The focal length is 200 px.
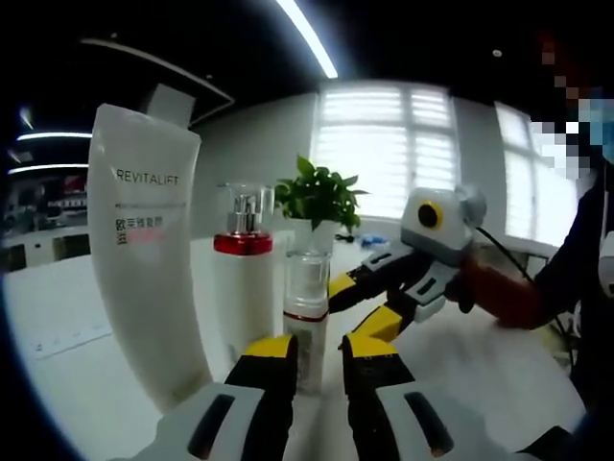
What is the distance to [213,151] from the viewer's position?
281.6 cm

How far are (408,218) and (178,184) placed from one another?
0.199 metres

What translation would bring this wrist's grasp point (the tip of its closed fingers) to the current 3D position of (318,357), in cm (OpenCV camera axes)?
(0.4, 3.5, 1.1)

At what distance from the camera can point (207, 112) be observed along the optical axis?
2.611 m

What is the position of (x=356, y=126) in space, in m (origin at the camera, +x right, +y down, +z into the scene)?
(0.478, -1.392, 2.119)

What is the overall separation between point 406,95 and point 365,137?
2.788ft

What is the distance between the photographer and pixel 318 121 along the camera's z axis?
226.9 centimetres

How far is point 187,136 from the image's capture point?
0.073 metres

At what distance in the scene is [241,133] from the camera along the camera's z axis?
2.610m

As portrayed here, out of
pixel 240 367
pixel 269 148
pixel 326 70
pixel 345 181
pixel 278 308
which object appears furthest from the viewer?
pixel 269 148

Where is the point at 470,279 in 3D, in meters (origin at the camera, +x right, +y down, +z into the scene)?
(0.157, 0.037, 0.161)

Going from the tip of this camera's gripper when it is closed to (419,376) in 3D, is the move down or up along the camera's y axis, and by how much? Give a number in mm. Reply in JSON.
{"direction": "down", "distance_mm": 84}

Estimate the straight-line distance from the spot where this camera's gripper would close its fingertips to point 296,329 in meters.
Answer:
0.013

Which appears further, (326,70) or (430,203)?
(326,70)

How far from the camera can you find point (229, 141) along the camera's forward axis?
2.691 metres

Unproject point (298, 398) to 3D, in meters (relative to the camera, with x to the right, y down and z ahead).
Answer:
(-0.015, 0.130, 0.134)

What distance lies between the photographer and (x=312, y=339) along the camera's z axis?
12.8 cm

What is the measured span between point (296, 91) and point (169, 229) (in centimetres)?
305.8

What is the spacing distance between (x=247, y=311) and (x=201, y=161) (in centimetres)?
368.9

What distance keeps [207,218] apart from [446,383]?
342.1cm

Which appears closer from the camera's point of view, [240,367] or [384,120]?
[240,367]

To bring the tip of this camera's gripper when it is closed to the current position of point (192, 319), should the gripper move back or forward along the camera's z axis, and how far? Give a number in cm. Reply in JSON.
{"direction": "back", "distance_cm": 4.2}

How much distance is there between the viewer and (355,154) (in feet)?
7.116

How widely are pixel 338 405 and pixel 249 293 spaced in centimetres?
11.7

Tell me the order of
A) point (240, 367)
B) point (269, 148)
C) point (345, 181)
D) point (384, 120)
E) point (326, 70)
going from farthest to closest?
point (269, 148) → point (384, 120) → point (326, 70) → point (345, 181) → point (240, 367)

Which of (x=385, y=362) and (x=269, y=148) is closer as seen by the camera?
(x=385, y=362)

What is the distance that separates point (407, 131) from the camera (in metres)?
1.930
